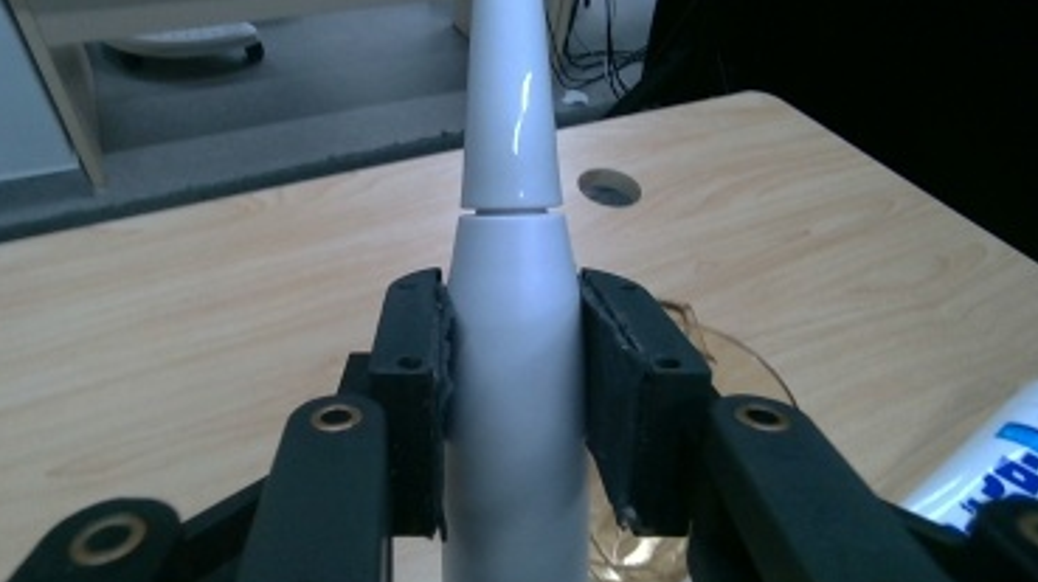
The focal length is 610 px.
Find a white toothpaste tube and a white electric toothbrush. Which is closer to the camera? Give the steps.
White toothpaste tube: at (991, 470), depth ≈ 28.4 cm
White electric toothbrush: at (516, 549), depth ≈ 9.3 cm
Comparison: 9.3 < 28.4
Closer to the camera: white electric toothbrush
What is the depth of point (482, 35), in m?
0.101
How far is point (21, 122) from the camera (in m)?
1.140
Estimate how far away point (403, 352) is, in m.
0.079
